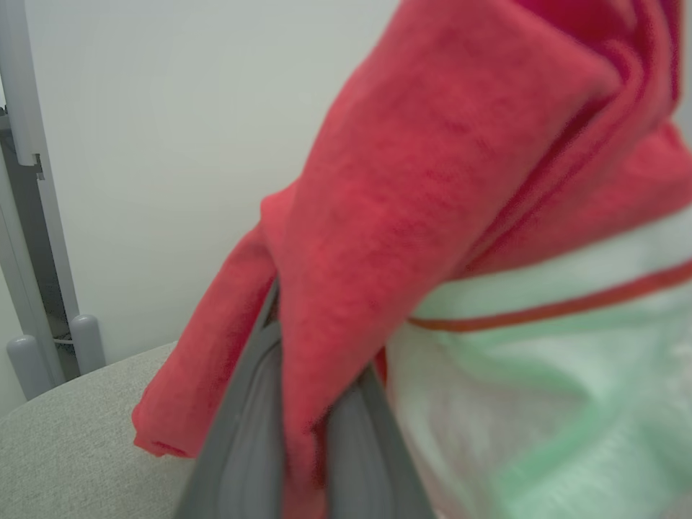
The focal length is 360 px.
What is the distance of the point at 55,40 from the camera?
356 mm

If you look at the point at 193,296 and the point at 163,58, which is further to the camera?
the point at 193,296

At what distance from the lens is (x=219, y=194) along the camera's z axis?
1.972 ft

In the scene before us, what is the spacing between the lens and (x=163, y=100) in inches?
18.42

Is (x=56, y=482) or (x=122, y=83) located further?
(x=122, y=83)

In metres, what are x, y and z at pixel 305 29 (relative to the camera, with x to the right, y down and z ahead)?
(-0.067, -0.380, 0.569)

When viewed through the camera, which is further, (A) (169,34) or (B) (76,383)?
(A) (169,34)

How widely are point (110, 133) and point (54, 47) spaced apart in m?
0.111

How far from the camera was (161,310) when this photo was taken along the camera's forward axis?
0.627 metres

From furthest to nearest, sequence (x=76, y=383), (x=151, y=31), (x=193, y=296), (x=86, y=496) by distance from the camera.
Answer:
(x=193, y=296) → (x=151, y=31) → (x=76, y=383) → (x=86, y=496)

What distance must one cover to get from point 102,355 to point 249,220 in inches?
14.06

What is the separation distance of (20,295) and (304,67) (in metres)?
0.570

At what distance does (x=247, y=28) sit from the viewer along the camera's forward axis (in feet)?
1.657

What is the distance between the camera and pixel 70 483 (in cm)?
23.1

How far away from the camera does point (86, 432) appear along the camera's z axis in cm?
26.7

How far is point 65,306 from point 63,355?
94mm

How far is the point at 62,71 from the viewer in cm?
37.3

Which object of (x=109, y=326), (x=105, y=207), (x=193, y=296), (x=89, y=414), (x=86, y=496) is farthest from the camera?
(x=193, y=296)

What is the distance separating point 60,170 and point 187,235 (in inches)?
8.41

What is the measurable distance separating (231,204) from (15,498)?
494 mm

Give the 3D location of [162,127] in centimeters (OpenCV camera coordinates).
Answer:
(-26.6, -19.3, 48.4)

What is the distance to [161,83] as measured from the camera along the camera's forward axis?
0.457 m

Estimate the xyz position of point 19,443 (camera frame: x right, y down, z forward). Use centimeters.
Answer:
(-26.7, 15.2, 25.4)
